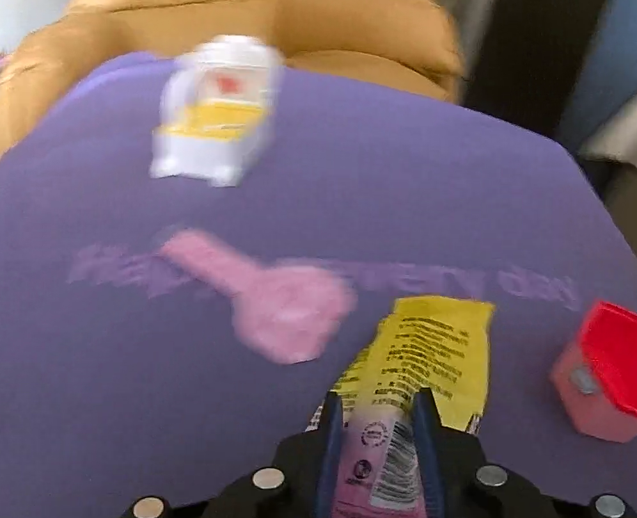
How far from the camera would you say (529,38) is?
631 millimetres

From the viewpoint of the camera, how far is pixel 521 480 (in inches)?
2.47

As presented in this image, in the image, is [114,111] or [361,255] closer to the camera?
[361,255]

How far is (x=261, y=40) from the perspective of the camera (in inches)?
29.94

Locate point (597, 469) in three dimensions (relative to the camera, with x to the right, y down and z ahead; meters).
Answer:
(0.123, 0.092, 0.124)

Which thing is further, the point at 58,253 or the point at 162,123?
the point at 162,123

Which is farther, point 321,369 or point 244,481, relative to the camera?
point 321,369

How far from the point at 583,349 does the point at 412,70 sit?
56.8 centimetres

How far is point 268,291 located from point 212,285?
0.087ft

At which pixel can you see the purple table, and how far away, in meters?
(59, 414), 0.122 meters

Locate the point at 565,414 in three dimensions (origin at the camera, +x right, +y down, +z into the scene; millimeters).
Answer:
(114, 70, 146)

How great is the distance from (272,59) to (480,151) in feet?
0.668

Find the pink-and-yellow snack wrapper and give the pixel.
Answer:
(424, 350)

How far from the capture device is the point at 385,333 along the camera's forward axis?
0.149 metres

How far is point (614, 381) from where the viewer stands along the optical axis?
0.155 meters

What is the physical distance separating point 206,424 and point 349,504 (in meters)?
0.061

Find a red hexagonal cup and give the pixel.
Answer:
(619,379)

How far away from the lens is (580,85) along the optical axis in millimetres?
494

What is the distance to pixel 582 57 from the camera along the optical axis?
47.7 centimetres

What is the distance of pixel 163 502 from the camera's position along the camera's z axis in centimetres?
6.5
